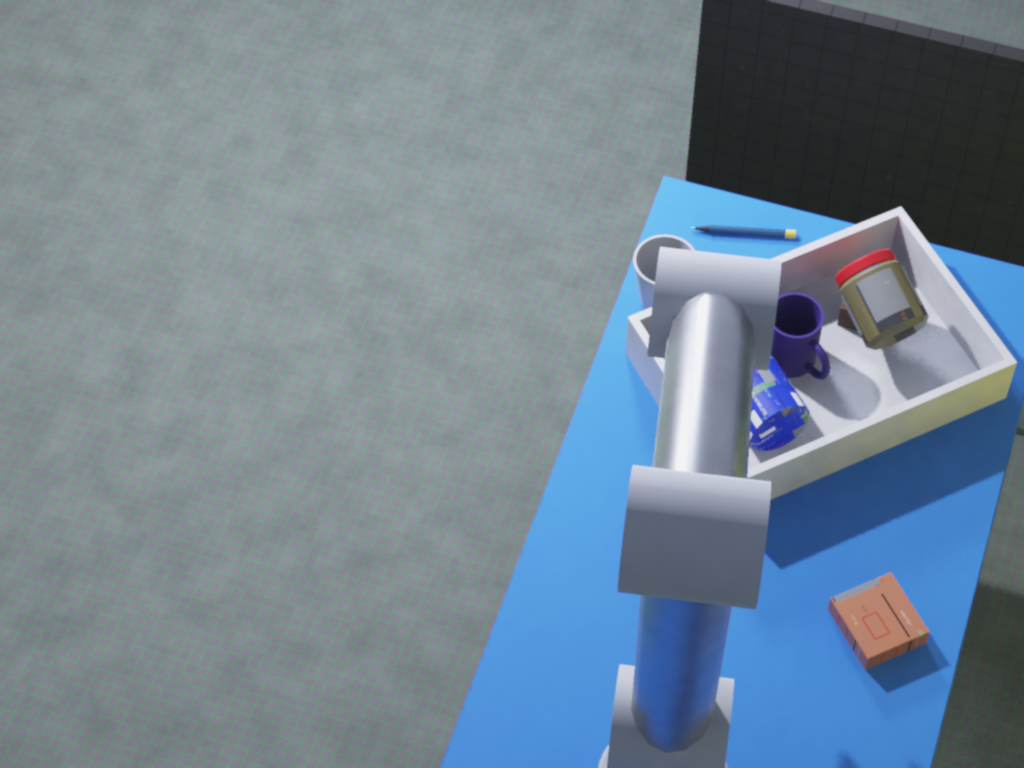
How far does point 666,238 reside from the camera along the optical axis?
2865 mm

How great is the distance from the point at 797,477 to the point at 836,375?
172 mm

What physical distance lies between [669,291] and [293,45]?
1.889 metres

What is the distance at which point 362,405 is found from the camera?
3571 millimetres

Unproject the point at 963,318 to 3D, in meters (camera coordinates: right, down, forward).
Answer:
(0.543, -0.079, 2.827)

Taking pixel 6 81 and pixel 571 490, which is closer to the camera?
pixel 571 490

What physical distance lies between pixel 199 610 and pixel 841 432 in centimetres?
109.6

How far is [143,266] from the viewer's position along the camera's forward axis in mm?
3720

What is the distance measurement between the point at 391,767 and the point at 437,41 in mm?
1342

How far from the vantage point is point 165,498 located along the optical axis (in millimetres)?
3479

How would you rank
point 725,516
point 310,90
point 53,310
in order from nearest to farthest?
1. point 725,516
2. point 53,310
3. point 310,90

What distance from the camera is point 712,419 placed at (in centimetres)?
206.0

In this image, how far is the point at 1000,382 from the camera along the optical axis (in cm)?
278.4

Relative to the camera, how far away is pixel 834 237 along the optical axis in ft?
9.404

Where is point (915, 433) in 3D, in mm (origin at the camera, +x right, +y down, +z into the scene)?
(478, 59, 2785)

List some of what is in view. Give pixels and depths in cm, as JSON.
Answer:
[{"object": "jar", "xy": [881, 299], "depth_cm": 276.8}, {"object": "pen", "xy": [747, 231], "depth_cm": 295.5}]

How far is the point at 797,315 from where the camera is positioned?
2837mm

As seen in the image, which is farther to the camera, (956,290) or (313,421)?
(313,421)
